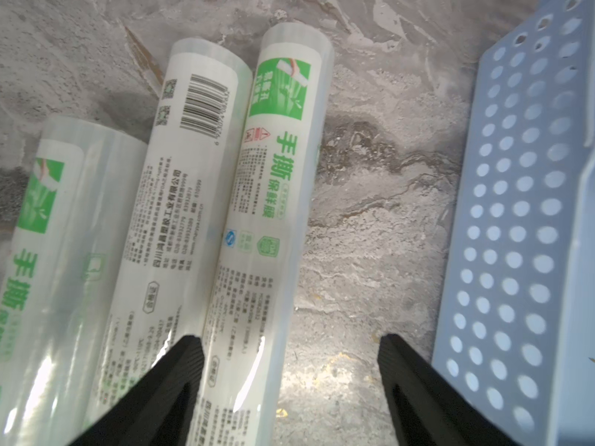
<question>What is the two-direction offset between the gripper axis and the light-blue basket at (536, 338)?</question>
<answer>Right 12.4 cm; down 2.3 cm.</answer>
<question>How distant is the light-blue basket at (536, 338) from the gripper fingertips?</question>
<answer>12.8 cm.</answer>
